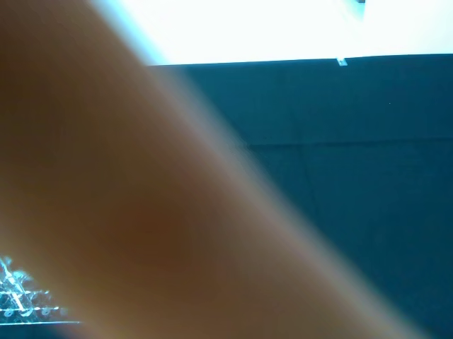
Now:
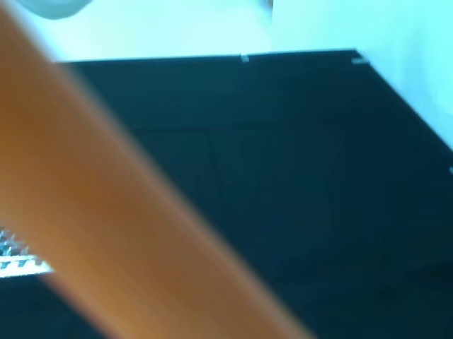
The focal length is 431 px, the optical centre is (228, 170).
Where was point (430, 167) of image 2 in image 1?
out of view
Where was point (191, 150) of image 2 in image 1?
[286, 178]
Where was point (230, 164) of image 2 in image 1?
[332, 198]
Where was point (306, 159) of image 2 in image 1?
[425, 196]
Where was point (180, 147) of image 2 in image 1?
[273, 173]
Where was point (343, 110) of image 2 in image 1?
out of view
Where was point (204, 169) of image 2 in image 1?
[301, 203]
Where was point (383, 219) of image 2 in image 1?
out of view
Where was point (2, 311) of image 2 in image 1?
out of view
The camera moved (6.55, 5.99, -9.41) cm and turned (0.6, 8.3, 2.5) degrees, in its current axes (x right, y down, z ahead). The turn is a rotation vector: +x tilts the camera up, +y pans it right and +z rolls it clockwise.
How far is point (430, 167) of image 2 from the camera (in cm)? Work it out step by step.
Same point in image 1: out of view, so can't triangulate
Estimated depth ≈ 86.0 cm
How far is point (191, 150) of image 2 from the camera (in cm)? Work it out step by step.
Same point in image 1: (286, 178)
Lens distortion: small
Without the rotation = (286, 178) rotated by (-0.6, -8.3, -2.5) degrees = (224, 181)
Shift in x = 224 − 191 = 33 px
Pixels from centre = 224 − 228 = -4 px
Depth = (focal length × move right − pixels from centre × move ahead) ÷ shift = (431 × 6.55 − (-4) × (-9.41)) ÷ 33 = (2823.05 − 37.64) ÷ 33 = 2785.41 ÷ 33 = 84.4 cm
